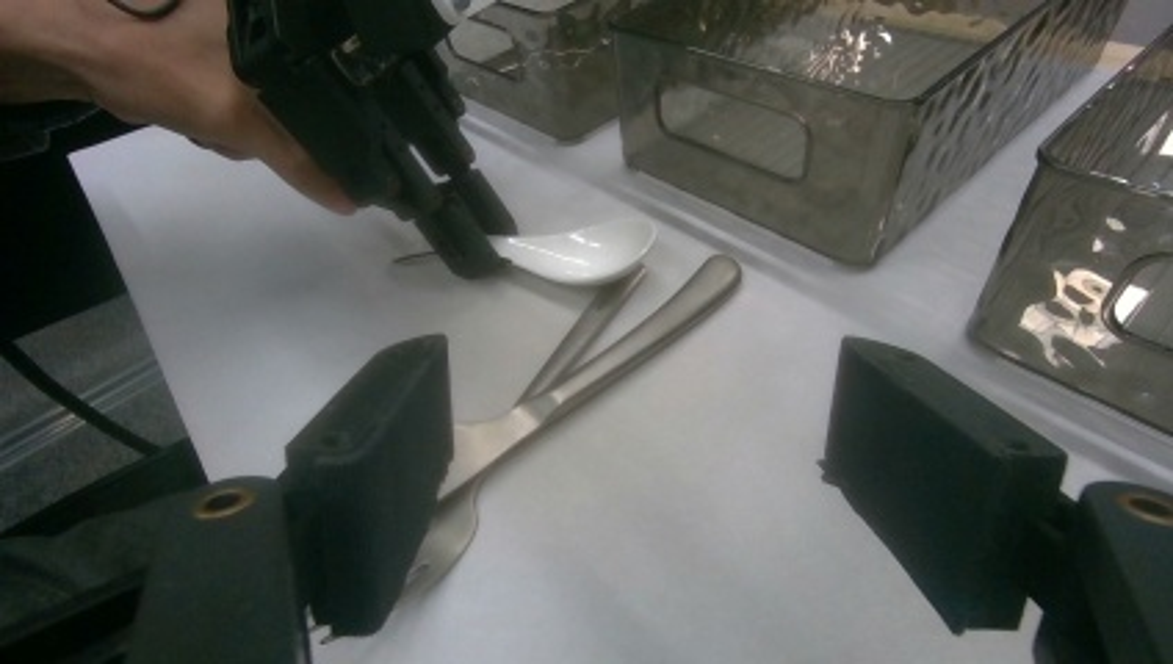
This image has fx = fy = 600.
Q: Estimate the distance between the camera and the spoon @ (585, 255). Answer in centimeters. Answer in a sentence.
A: The distance between the lens and the spoon @ (585, 255) is 27.5 centimetres.
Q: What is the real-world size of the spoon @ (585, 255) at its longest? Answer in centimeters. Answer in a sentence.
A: The true length of the spoon @ (585, 255), not its pixel size, is 6.2 centimetres.
